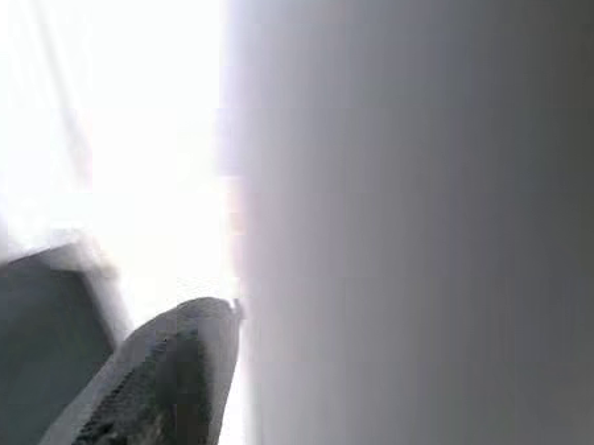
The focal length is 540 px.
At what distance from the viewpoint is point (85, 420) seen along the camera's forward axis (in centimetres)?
6.7

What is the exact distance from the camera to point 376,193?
0.228 ft

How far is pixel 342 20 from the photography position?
0.075 meters

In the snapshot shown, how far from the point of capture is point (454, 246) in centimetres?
5.9

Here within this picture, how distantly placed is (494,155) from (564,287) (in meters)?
0.015

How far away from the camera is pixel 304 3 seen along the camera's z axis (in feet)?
0.278

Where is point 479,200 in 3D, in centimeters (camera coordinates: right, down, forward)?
(2.0, -0.2, 5.6)

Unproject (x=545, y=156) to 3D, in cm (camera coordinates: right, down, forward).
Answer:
(2.5, -0.7, 5.1)

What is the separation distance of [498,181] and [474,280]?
0.036ft

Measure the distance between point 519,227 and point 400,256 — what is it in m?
0.016

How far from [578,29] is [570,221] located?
18 millimetres

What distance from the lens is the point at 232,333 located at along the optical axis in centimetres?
8.5

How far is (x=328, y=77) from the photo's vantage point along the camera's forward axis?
0.265 feet

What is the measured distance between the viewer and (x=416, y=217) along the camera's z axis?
0.063 m

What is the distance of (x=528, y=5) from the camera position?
0.163ft

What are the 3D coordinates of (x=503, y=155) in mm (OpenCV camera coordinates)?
(21, -7, 54)
